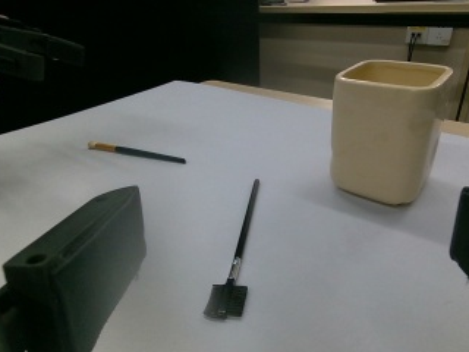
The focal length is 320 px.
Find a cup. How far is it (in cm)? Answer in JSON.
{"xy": [389, 128], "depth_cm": 24.8}
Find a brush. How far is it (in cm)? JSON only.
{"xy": [134, 154], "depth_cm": 40.9}
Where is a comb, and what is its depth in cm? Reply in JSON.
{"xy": [241, 244], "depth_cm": 25.4}
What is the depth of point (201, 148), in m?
0.415
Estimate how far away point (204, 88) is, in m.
0.655
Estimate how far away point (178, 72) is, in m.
1.106
